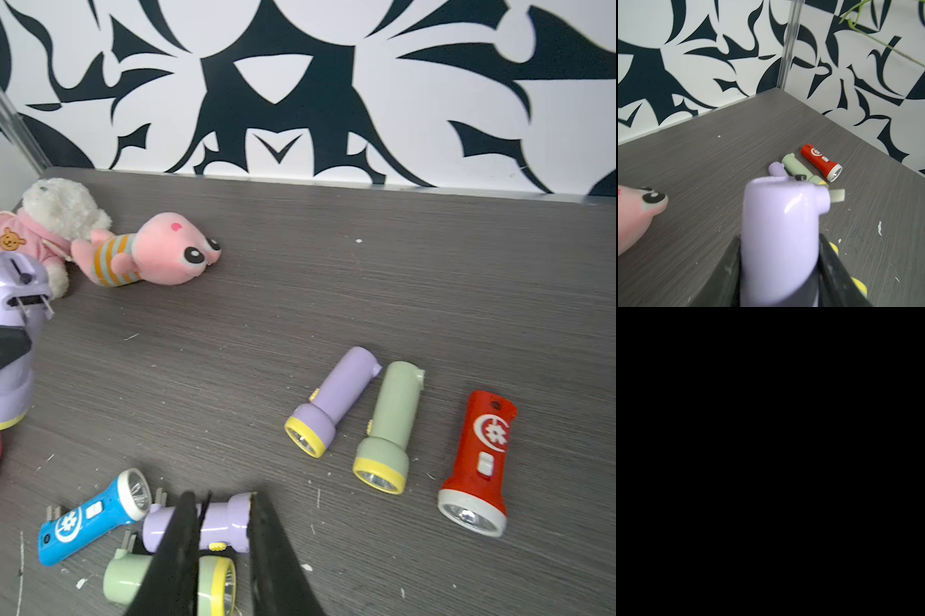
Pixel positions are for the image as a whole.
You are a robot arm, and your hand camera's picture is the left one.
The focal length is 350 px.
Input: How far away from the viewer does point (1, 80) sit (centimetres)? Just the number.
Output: 56.6
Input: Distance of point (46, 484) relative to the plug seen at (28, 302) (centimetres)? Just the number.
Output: 32.2
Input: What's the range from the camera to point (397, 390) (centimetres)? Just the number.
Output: 37.7
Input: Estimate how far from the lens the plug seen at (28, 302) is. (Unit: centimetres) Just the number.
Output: 16.8
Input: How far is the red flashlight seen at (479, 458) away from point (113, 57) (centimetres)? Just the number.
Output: 69.9
